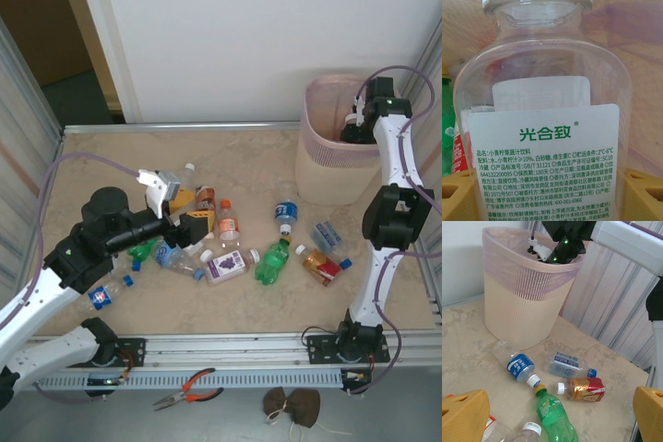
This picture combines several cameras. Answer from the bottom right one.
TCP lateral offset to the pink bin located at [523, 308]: 9.5 cm left
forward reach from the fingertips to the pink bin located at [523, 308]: 37.9 cm
